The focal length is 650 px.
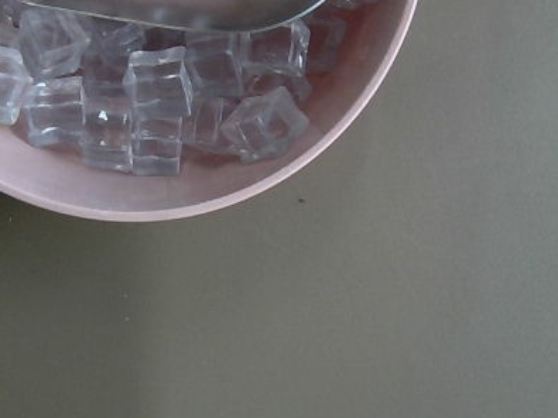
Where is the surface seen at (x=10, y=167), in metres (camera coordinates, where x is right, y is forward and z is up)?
(-0.099, 0.238, 0.015)

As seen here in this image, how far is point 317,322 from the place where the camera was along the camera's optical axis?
1.087ft

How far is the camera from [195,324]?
12.90 inches

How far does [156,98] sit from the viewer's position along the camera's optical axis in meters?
0.264

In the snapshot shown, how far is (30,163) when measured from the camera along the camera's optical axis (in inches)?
9.89

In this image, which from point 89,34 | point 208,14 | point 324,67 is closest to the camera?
point 208,14

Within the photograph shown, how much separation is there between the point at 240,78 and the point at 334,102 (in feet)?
0.129

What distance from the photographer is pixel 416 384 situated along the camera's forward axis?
1.104ft

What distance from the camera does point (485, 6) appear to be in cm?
32.7

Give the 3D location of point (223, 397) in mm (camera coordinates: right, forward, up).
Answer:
(-28, 331, -97)

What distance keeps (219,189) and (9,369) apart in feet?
0.545

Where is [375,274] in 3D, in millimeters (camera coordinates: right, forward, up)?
(49, 332, -33)

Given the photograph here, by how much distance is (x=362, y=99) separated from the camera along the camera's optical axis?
22.7 centimetres

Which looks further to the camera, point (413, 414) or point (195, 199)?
point (413, 414)

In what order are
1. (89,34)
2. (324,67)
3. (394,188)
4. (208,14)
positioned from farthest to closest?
(394,188) → (324,67) → (89,34) → (208,14)

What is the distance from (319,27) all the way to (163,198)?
9.9 cm

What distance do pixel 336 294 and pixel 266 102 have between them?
0.390 ft

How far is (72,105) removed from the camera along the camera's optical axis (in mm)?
266

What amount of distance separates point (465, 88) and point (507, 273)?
0.096m

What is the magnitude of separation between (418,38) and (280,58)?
101 millimetres

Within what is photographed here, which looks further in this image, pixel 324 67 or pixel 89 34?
pixel 324 67

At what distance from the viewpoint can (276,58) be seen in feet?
0.840

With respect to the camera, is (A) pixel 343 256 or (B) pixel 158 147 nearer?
(B) pixel 158 147
